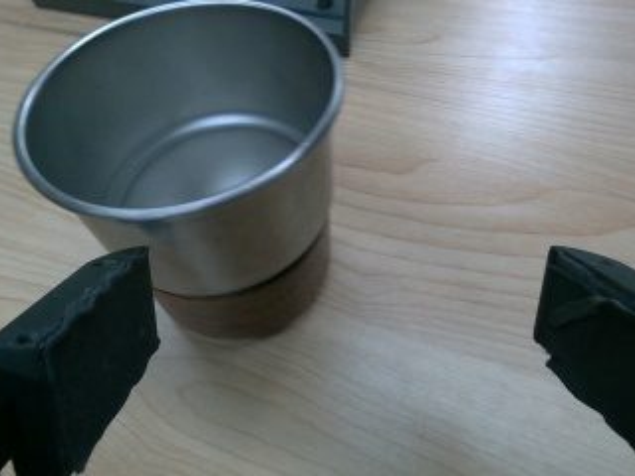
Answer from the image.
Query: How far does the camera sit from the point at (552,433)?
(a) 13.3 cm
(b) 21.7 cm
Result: a
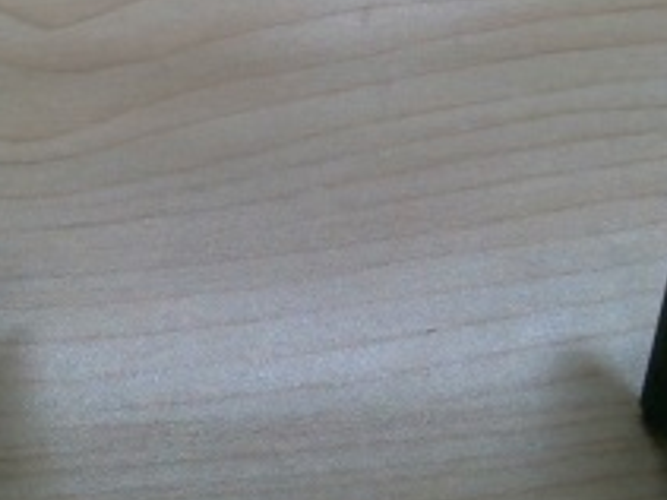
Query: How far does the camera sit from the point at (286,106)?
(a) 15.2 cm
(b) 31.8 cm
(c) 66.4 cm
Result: a
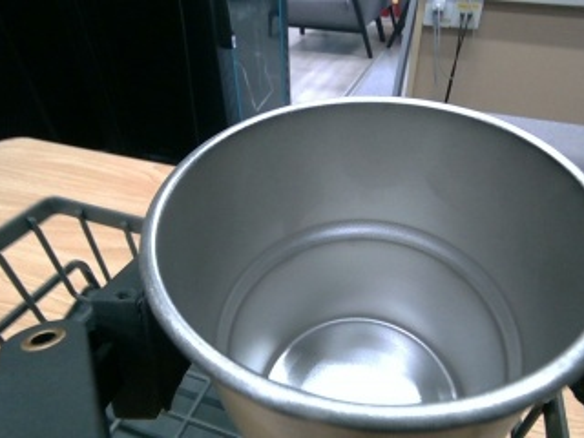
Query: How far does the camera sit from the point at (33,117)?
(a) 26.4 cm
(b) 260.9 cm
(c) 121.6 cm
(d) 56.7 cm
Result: c
